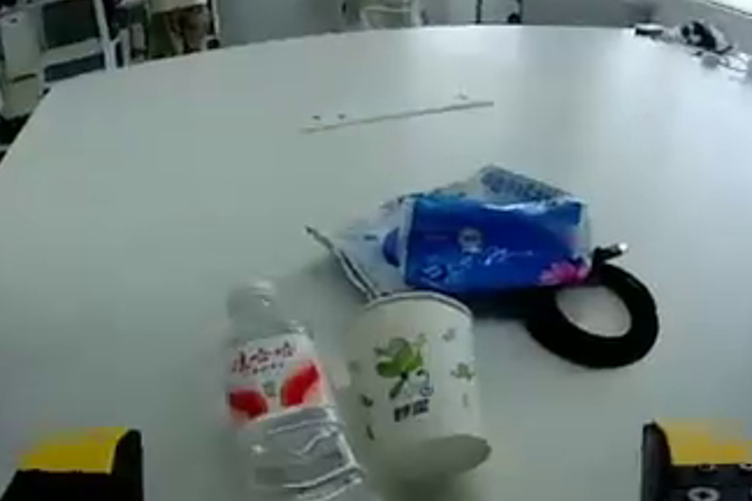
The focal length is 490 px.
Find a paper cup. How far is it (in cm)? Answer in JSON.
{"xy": [409, 349], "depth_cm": 22.7}
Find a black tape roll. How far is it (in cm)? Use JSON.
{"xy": [599, 351], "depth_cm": 28.8}
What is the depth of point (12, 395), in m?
0.24
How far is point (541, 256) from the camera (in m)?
0.34
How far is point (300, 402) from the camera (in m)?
0.20
